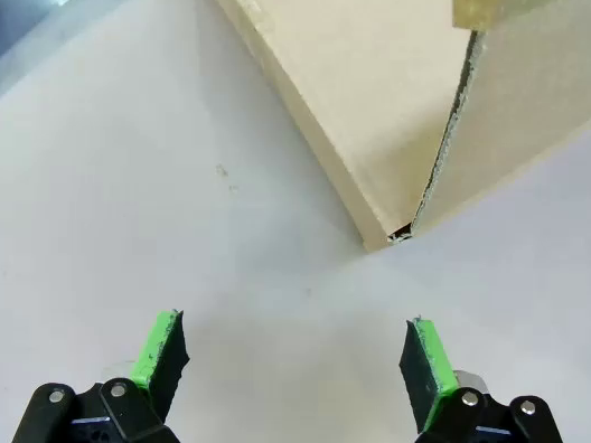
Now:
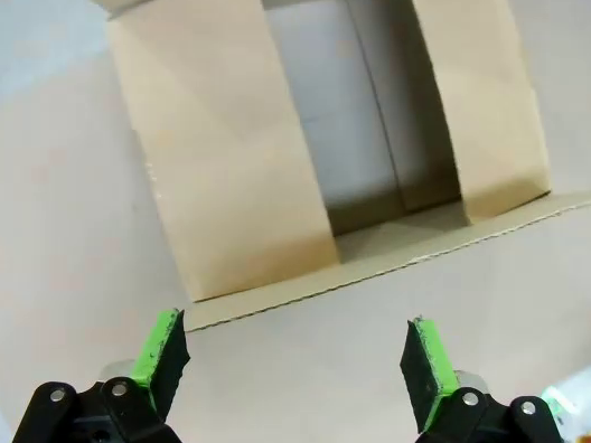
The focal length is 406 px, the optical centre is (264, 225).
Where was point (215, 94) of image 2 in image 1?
out of view
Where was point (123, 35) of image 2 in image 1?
out of view
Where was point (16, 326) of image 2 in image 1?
hidden
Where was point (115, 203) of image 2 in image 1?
[186, 164]
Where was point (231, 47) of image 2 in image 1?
out of view
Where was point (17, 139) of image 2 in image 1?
[34, 120]
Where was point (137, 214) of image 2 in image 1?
[225, 172]
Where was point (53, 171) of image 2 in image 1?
[85, 146]
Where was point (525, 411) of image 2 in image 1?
on the gripper
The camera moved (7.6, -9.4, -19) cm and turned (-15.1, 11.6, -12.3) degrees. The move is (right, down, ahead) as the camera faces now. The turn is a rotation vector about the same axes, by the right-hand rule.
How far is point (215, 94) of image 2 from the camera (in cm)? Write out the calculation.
Same point in image 1: out of view, so can't triangulate
Depth ~ 29.2 cm
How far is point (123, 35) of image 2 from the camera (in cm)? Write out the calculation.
Same point in image 1: out of view, so can't triangulate
Depth ~ 28.6 cm
